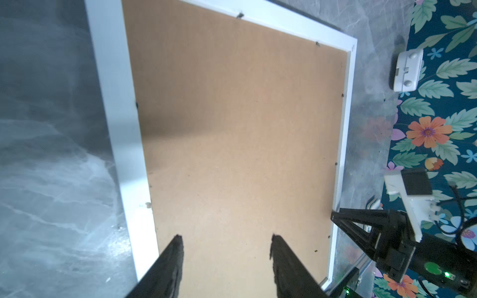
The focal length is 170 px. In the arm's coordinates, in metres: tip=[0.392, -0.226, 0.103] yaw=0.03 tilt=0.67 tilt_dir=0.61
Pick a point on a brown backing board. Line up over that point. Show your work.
Brown backing board: pixel (239, 87)
Spot straight below the gripper: (185, 201)
Error right in the picture ≈ 0.054 m
Error up in the picture ≈ 0.100 m
Picture right, in the arm's axes = (cos(yaw), sin(yaw)) = (cos(0.03), sin(0.03)) = (1.000, 0.030)
Picture up, in the arm's axes = (-sin(yaw), cos(yaw)) = (-0.030, 1.000)
Move = error right * picture right + error up * picture up = 0.054 * (1.000, 0.030) + 0.100 * (-0.030, 1.000) = (0.051, 0.102) m
Target = tip + move = (0.392, -0.226) + (0.051, 0.102) = (0.443, -0.124) m
Length of the move = sqrt(0.051^2 + 0.102^2) = 0.114 m
Lined up before moving (within 0.02 m)? 0.114 >= 0.02, so no
